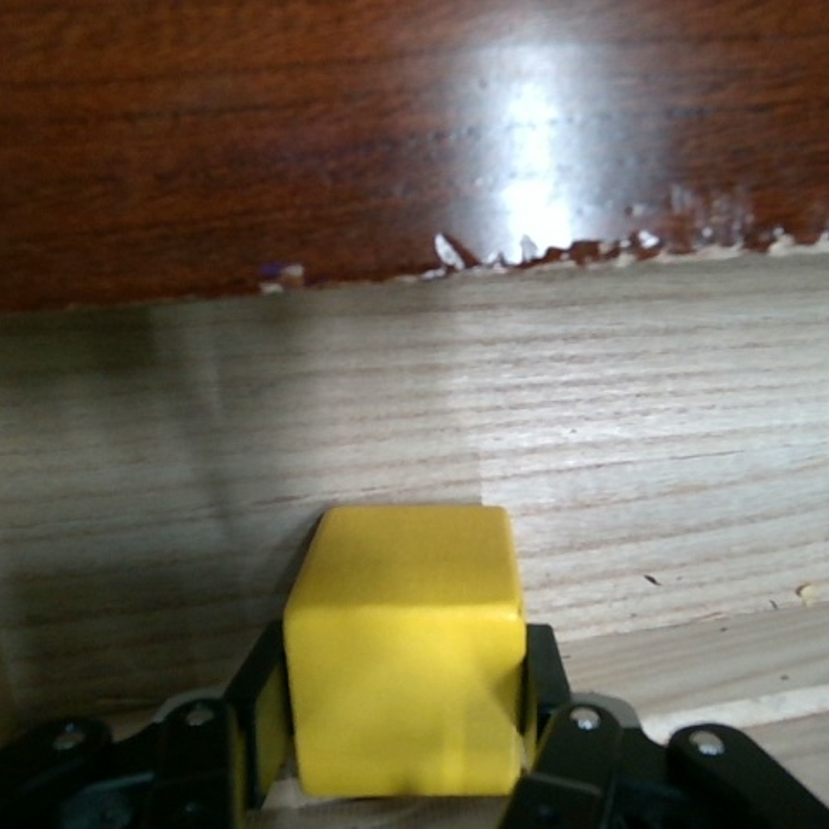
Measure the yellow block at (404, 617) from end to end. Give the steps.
Physical size: about 6.6 cm
Edges: (404, 506), (404, 793)
Size in pixels = 793 - 506 = 287 px
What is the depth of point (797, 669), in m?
0.186
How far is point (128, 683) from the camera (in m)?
0.183
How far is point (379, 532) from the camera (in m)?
0.166
